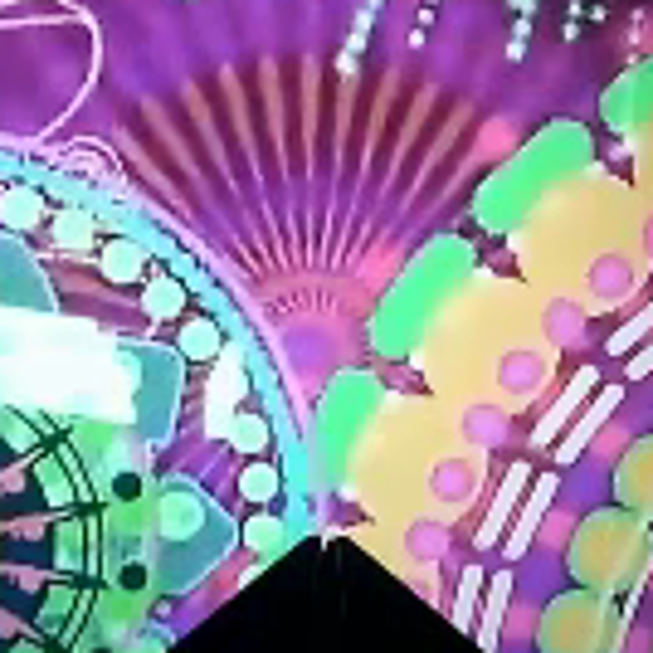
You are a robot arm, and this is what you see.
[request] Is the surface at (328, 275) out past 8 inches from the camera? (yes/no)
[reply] yes
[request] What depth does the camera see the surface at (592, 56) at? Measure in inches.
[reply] Roughly 17.9 inches from the viewpoint.
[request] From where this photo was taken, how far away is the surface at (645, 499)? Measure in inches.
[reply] 18.7 inches.
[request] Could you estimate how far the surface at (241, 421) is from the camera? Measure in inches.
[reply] Roughly 17.9 inches from the viewpoint.
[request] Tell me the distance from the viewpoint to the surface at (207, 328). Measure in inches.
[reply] That's 17.7 inches.
